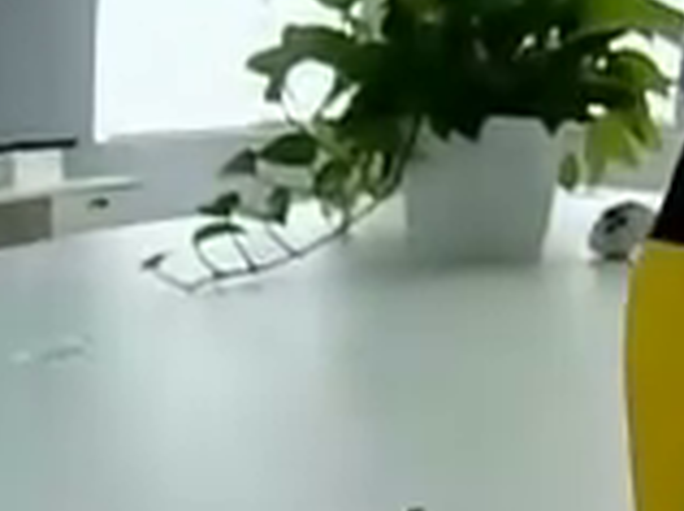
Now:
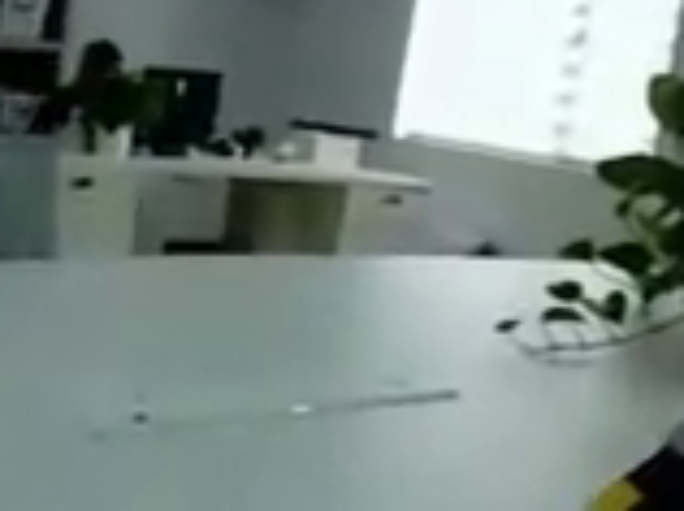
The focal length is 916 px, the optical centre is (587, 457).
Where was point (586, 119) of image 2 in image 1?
hidden
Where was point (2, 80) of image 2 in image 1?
out of view
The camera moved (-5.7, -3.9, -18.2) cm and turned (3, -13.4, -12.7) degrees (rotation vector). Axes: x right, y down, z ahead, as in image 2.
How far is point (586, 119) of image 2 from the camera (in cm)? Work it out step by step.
In image 1: hidden, so can't triangulate
Depth ≈ 347.2 cm
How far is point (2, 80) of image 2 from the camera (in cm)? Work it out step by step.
In image 1: out of view, so can't triangulate
Depth ≈ 393.1 cm
